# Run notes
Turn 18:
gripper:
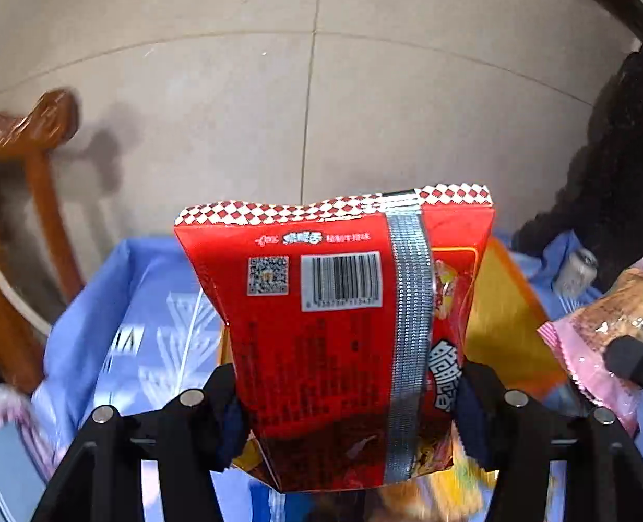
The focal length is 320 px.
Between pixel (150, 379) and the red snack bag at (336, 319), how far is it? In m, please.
0.352 m
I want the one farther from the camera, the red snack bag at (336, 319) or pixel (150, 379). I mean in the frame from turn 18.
pixel (150, 379)
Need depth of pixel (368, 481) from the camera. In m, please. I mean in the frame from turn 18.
0.091 m
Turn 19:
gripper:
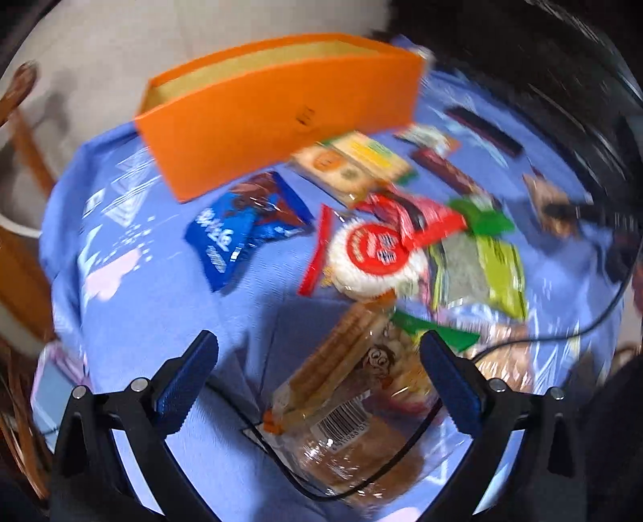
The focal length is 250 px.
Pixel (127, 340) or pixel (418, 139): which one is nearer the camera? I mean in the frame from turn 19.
pixel (127, 340)
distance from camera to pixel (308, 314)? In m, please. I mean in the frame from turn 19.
0.181 m
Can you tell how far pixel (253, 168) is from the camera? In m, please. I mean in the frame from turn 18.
0.430 m
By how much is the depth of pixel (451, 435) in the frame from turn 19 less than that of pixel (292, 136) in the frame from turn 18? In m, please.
0.277 m
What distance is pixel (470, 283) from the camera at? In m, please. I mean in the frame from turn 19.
0.165 m
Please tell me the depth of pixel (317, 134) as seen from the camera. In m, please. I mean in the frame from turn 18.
0.407 m
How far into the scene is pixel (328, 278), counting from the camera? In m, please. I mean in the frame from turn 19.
0.187 m
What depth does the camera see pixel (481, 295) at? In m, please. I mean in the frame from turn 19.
0.157 m
